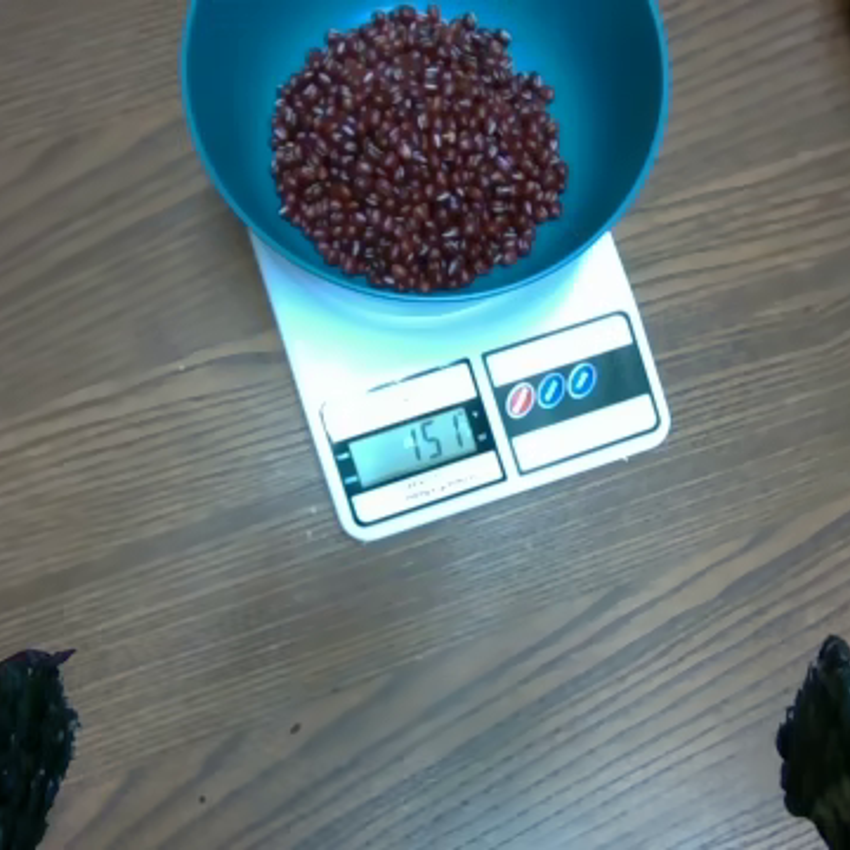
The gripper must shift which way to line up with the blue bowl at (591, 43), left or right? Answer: right
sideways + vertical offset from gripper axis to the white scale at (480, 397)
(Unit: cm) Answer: right 1.6 centimetres, then down 6.4 centimetres
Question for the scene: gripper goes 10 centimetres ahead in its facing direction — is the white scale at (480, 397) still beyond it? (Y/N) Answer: Y
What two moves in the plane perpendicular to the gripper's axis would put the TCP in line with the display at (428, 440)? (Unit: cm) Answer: left 0.6 centimetres, then down 8.0 centimetres
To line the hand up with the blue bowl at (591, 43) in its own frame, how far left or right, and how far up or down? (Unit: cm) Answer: right 6.0 centimetres, then up 7.6 centimetres
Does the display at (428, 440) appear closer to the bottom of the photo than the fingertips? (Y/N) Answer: N
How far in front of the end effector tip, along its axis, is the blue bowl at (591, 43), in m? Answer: 0.273 metres
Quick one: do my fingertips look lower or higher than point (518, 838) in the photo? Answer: higher
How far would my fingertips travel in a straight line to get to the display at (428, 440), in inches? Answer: 9.5 inches
